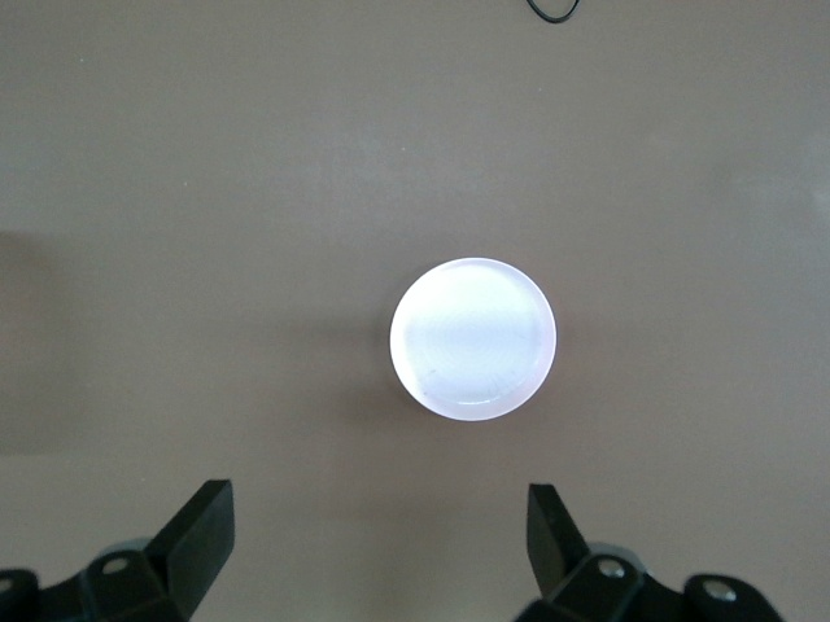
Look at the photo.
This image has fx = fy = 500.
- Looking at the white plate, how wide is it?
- 18.3 cm
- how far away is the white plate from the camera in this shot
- 56.7 cm
